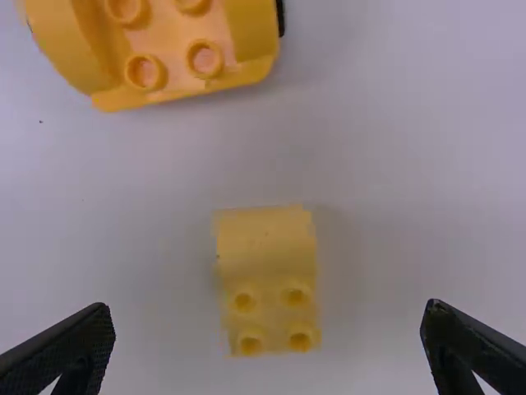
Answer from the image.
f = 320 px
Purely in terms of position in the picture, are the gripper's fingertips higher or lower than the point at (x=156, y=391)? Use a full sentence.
In the picture, the gripper's fingertips appear higher than the point at (x=156, y=391).

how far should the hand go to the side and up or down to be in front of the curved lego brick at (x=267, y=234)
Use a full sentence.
The gripper is lined up with the curved lego brick at (x=267, y=234) once it moves 0.0 centimetres to the right and 2.0 centimetres up.

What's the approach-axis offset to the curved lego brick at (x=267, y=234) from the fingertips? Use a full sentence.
Ignoring sideways offset, the curved lego brick at (x=267, y=234) is ahead of the fingertips along the approach axis by 1.5 centimetres.

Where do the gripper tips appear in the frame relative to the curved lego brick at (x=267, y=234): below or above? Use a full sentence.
The gripper tips appear below the curved lego brick at (x=267, y=234) in the frame.

